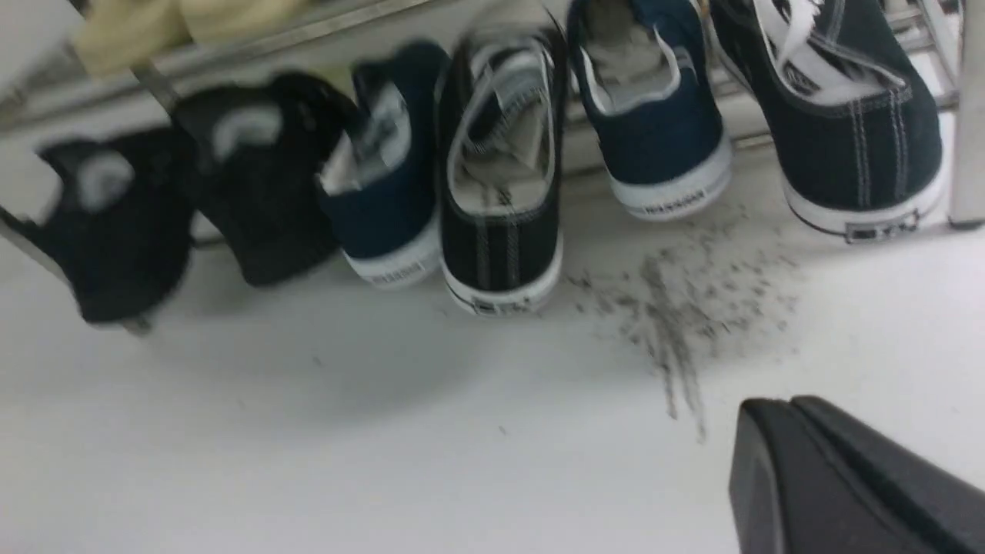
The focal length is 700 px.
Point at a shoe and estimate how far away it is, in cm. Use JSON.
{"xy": [634, 37], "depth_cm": 36.0}
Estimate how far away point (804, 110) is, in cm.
30.7
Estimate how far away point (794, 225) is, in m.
0.449
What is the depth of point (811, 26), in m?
0.304
